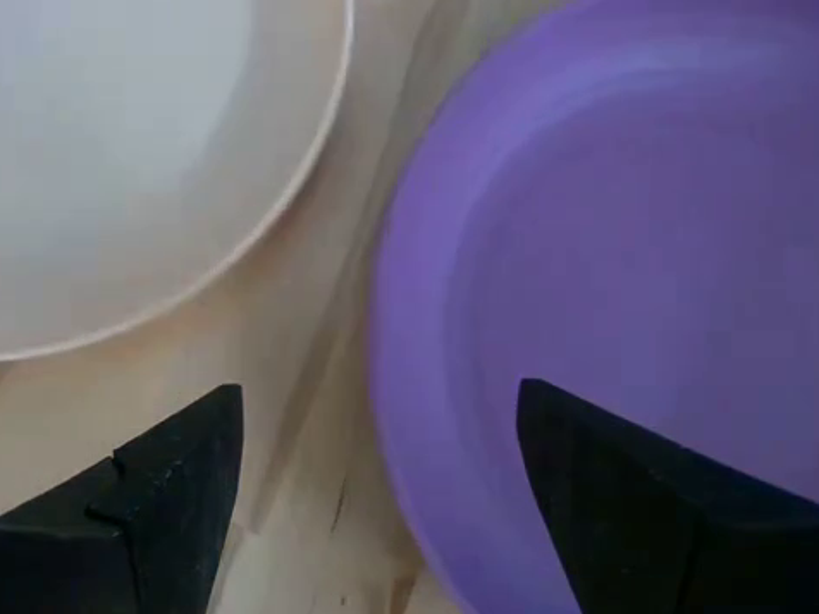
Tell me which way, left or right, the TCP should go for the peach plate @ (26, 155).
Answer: The answer is left.
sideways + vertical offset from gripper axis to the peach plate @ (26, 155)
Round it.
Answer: You'd move 10 centimeters to the left and 4 centimeters up.
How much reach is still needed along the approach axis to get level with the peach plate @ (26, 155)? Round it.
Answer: Still 7 centimeters.
